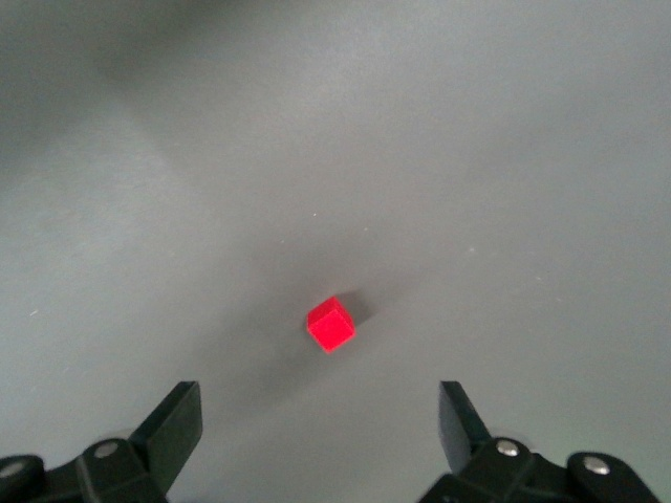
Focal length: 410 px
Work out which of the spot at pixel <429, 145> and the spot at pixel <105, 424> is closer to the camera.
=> Looks like the spot at pixel <429, 145>.
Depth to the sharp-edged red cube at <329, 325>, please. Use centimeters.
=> That's 40.2 cm.
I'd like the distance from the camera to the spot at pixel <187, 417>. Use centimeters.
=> Its depth is about 14.0 cm.
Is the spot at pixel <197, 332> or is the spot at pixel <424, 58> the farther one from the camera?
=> The farther one is the spot at pixel <197, 332>.
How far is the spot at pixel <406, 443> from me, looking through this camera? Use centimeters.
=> Around 49.6 cm.
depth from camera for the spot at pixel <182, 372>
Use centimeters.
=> The depth is 44.7 cm.
